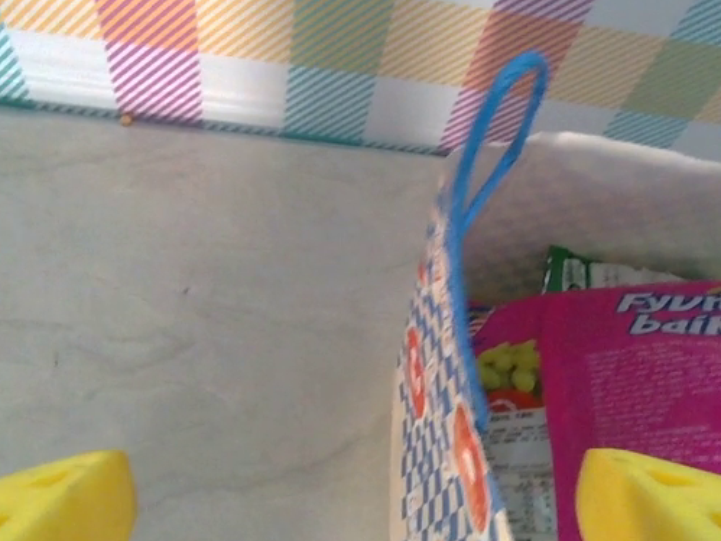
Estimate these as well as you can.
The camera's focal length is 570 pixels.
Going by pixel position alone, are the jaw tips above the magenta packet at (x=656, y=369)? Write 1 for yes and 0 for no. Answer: 0.
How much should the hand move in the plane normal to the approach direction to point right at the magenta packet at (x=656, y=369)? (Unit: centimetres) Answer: The in-plane displacement from the gripper axis to the magenta packet at (x=656, y=369) amounts to 12.8 cm right and 7.1 cm down.
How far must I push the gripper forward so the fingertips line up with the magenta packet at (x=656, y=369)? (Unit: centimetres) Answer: Projected onto the approach axis, the distance from the fingertips to the magenta packet at (x=656, y=369) comes to 12.7 cm.
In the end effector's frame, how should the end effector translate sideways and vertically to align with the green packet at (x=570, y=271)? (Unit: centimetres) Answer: The sideways and vertical offset from the gripper's axis to the green packet at (x=570, y=271) is 13.8 cm right and 8.7 cm down.
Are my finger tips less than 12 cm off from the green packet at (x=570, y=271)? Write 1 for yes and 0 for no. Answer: 0
